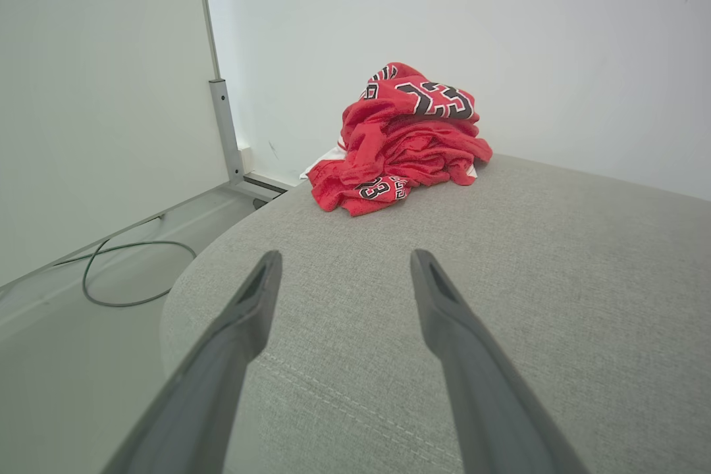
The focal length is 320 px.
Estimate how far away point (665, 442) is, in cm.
17.3
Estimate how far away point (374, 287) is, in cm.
27.0
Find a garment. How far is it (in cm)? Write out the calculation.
Location: (411, 143)
Endpoints: (374, 75), (408, 194)
Size in the image = √((408 − 374)² + (194 − 75)²) = 124 px
Actual size ≈ 15.6 cm
Distance = focal length × actual size ÷ size in the image = 320 × 15.6 ÷ 124 = 40.3 cm
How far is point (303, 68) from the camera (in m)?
0.807
